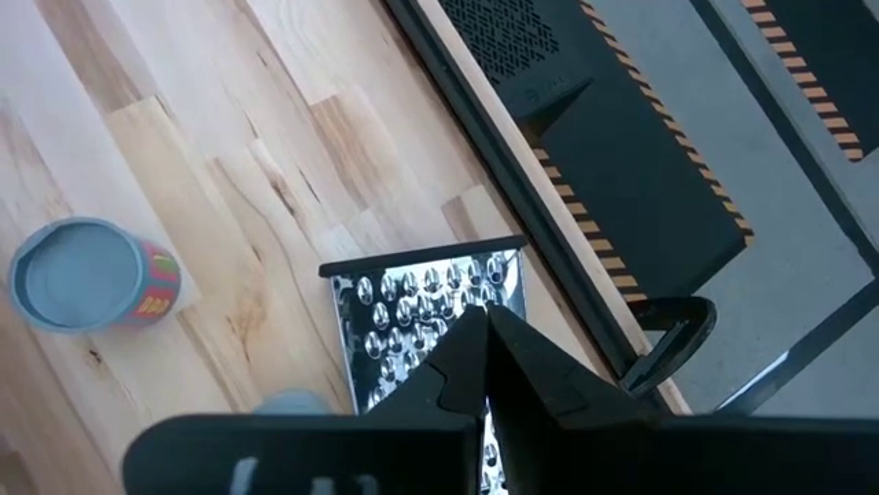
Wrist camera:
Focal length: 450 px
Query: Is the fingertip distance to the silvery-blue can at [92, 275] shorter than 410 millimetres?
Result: yes
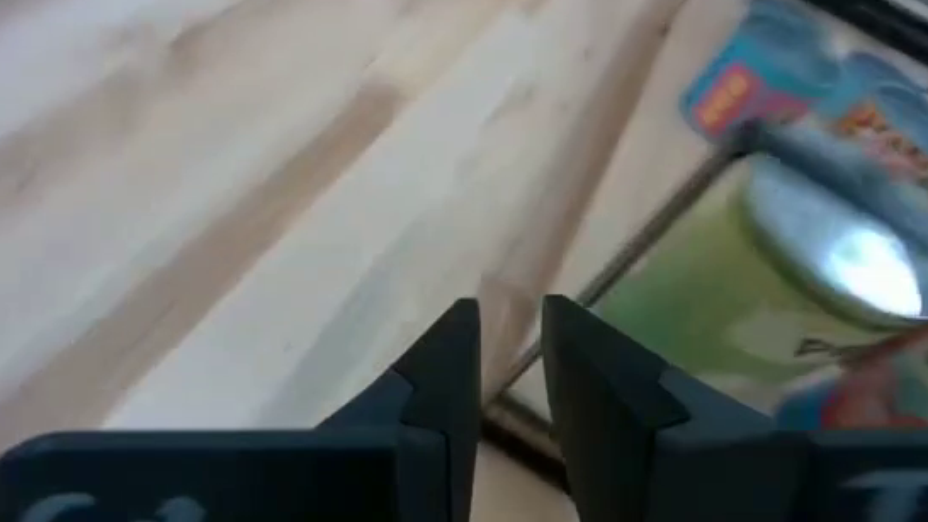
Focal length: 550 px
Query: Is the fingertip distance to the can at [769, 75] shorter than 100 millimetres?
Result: no
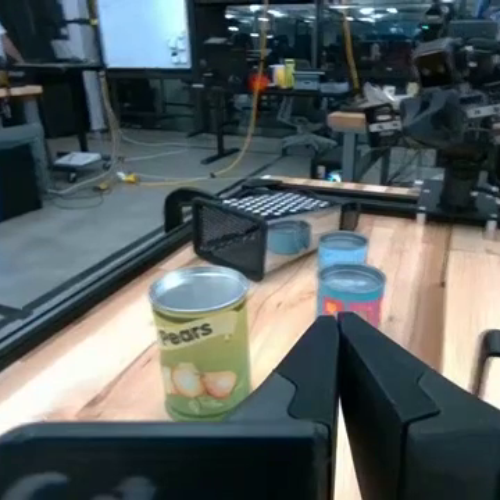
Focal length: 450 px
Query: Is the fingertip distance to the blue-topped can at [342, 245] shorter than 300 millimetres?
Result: no
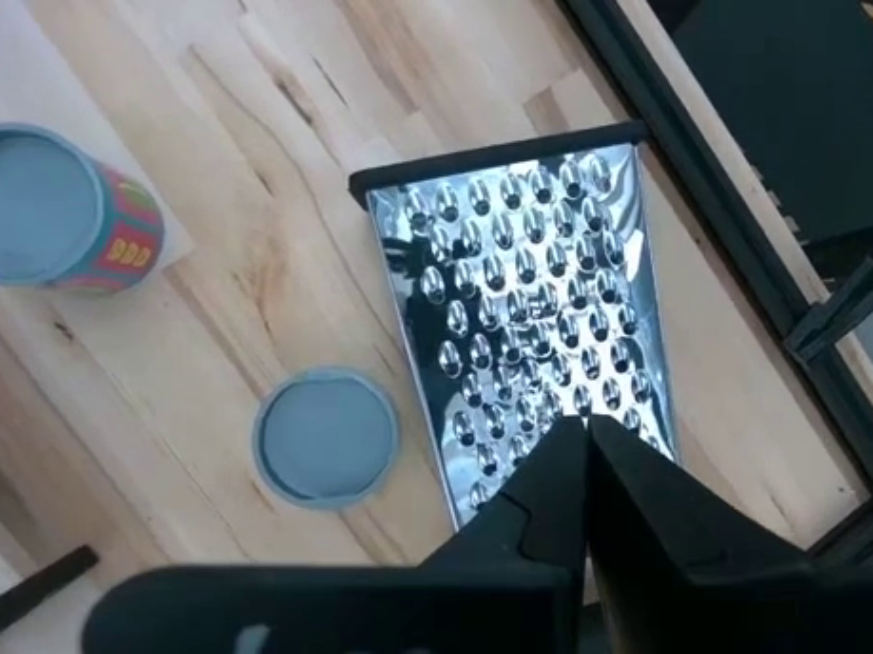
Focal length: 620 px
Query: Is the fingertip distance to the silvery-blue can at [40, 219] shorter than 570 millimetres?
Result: yes
